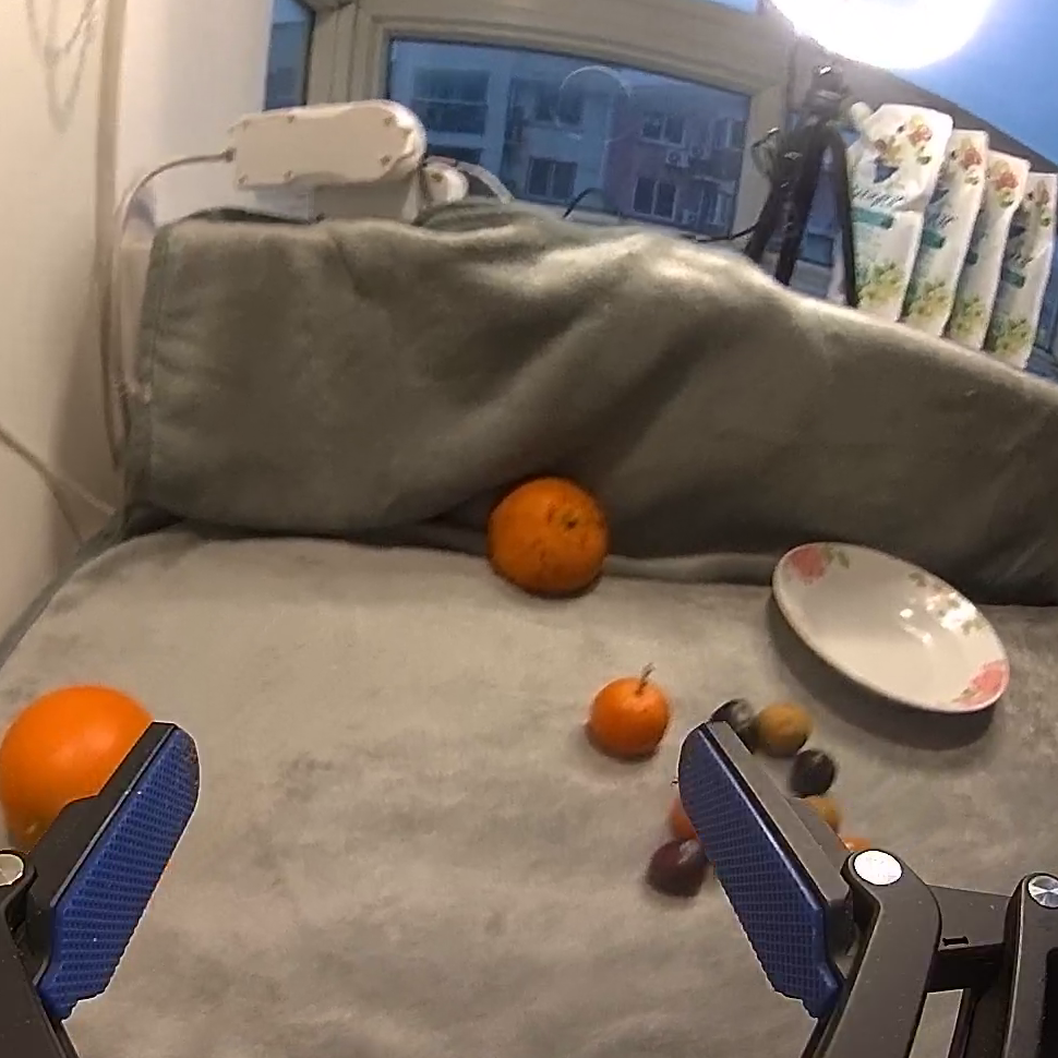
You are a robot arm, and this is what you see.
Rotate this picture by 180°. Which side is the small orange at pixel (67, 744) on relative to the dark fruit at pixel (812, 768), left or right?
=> right
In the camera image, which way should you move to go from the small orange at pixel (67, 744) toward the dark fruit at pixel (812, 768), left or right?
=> right
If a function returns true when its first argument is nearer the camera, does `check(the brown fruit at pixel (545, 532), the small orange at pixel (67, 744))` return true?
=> no
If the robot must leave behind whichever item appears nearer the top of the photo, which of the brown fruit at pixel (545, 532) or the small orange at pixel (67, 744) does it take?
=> the small orange
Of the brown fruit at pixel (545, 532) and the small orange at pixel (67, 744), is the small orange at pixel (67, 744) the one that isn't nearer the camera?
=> no
